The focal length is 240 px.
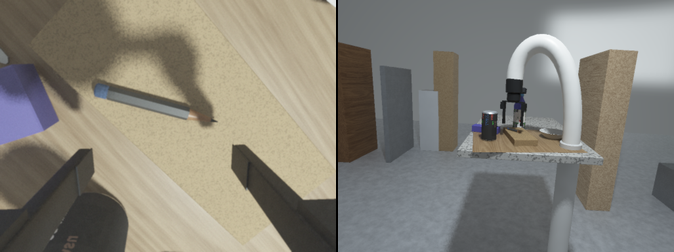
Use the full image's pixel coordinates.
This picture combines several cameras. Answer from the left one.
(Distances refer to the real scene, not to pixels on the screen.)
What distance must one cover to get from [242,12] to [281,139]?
10.2 cm

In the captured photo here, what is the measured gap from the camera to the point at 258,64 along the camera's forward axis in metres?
0.198

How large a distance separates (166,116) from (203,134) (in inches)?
1.22

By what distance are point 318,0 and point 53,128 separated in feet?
0.764

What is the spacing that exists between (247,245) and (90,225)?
0.521 feet

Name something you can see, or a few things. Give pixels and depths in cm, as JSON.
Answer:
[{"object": "pencil", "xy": [148, 103], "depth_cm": 16.5}, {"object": "box", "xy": [188, 76], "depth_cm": 17.1}]

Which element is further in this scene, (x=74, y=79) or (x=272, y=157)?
(x=272, y=157)

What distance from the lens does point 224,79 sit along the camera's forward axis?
0.567 feet

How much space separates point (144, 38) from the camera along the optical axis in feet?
0.535

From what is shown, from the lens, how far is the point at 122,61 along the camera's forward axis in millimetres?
166

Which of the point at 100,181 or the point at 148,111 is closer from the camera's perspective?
the point at 148,111

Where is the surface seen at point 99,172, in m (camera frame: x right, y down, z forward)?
(-0.060, 0.041, 0.215)

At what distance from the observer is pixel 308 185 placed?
19.9cm

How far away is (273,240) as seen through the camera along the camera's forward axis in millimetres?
244

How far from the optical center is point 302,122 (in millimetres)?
213

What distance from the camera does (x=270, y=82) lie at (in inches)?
7.96

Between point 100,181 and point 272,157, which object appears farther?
point 100,181

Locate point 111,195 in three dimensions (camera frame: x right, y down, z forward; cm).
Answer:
(-5.1, 6.3, 22.1)
